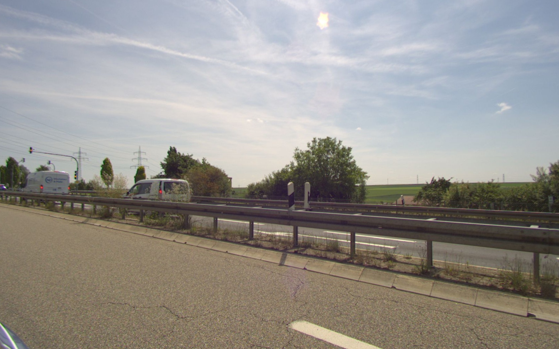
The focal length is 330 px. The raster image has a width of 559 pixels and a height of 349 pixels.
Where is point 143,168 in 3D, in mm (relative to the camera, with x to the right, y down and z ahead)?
(-27983, -1157, 67481)

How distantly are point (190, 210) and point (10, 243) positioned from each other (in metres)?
4.27

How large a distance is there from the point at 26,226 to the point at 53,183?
15.6 metres

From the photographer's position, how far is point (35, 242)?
813cm

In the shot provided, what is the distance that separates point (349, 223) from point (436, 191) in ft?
140

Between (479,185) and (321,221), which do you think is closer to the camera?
(321,221)

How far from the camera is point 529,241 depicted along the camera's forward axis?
4085mm

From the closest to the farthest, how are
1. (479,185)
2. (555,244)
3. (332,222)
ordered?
(555,244), (332,222), (479,185)

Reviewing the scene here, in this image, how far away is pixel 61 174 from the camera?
24858 mm

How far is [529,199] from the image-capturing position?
25104 millimetres

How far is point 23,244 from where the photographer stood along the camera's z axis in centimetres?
782

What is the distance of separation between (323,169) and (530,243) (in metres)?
35.1

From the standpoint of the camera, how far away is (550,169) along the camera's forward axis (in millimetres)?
24398

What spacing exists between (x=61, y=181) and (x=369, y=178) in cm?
3383

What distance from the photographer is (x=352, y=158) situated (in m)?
40.2

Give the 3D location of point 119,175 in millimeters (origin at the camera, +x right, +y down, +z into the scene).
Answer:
(-6347, 56, 12946)

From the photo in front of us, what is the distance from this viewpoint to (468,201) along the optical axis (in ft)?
95.3

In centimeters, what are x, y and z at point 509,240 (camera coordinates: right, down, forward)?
(292, 81, 425)

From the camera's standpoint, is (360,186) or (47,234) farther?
(360,186)

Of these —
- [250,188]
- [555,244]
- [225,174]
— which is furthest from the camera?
[250,188]

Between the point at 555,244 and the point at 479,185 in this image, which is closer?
the point at 555,244

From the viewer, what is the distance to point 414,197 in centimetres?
4911

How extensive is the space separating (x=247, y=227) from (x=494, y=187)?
25281 mm
